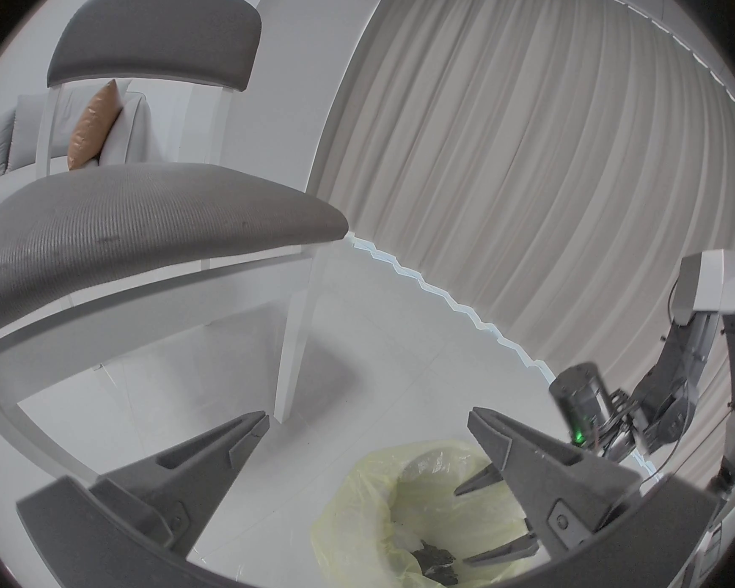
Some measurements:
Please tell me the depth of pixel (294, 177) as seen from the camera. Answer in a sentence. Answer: Pixel (294, 177) sits about 1.782m away.
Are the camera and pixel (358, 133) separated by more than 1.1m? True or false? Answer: True.
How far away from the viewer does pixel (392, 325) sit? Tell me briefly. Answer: Estimated at 0.911m.
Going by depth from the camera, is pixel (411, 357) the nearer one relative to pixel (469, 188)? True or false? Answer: True.
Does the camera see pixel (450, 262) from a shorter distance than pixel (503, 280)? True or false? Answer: False.
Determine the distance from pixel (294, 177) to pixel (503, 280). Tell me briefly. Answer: Looks like 1.839m.
